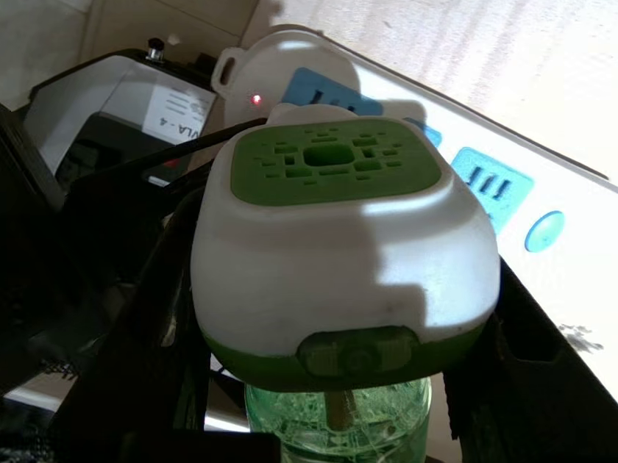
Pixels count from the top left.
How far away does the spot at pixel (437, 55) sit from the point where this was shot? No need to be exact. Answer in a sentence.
The spot at pixel (437, 55) is at a depth of 8 inches.
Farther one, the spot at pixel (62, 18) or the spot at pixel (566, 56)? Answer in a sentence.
Between the spot at pixel (62, 18) and the spot at pixel (566, 56), the one lying at greater depth is the spot at pixel (62, 18).
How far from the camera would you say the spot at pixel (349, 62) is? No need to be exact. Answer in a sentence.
Judging by eye, the spot at pixel (349, 62) is 8 inches from the camera.
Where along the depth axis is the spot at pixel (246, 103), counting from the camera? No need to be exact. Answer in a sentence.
Looking through the camera, the spot at pixel (246, 103) is about 7 inches away.
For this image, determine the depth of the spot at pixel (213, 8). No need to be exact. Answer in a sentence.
The camera depth at the spot at pixel (213, 8) is 38 inches.
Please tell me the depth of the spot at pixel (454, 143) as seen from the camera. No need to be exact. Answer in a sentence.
The picture puts the spot at pixel (454, 143) at a depth of 8 inches.
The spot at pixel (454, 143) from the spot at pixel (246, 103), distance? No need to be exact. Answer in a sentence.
Measured in 3D, the distance from the spot at pixel (454, 143) to the spot at pixel (246, 103) is 4 inches.
